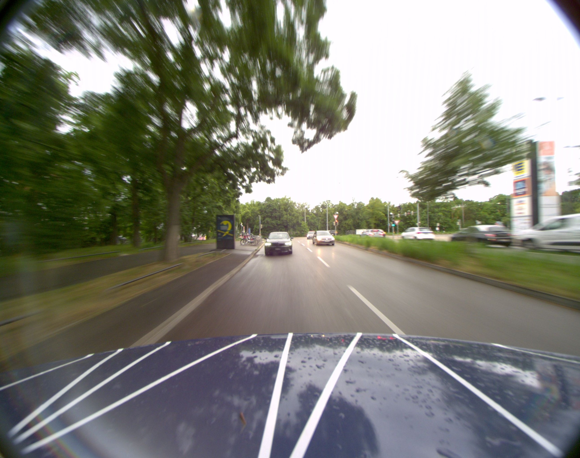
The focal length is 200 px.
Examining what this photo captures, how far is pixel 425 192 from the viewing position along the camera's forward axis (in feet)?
30.7

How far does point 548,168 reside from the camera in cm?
1994

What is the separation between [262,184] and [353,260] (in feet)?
26.8

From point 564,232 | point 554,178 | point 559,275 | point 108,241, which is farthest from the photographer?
point 108,241

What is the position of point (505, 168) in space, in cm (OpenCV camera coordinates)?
(692, -202, 658)

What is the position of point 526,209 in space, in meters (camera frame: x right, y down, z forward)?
(23.22, -2.18, 20.08)

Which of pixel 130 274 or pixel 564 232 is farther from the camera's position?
pixel 564 232

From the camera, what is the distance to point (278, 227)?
6981cm

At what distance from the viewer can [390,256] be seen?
10.8 m

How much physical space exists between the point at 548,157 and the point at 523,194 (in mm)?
4095

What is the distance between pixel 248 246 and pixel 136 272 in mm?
11962

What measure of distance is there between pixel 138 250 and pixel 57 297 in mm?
9989

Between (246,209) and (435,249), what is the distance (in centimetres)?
6409

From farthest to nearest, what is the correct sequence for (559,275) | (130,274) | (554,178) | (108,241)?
(108,241), (554,178), (130,274), (559,275)

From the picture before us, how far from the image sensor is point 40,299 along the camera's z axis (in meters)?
4.43

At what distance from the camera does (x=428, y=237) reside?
19515mm

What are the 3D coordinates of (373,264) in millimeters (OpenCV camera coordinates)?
(3777, 1508, 9341)

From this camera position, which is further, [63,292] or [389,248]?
[389,248]

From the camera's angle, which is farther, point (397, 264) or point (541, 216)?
point (541, 216)

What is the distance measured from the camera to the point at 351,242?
63.5ft

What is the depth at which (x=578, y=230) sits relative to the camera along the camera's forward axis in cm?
850

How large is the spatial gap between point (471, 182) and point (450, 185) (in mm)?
661

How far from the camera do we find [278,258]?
12.0 meters
